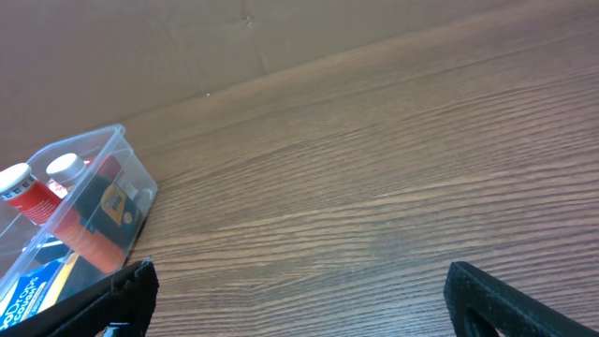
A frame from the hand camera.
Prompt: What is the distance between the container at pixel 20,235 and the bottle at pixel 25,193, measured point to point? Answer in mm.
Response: ~144mm

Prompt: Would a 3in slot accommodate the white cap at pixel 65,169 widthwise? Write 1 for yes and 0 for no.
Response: 1

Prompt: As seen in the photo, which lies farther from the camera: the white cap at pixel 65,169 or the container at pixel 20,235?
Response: The container

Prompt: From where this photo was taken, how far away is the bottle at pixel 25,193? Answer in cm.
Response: ~26.1cm

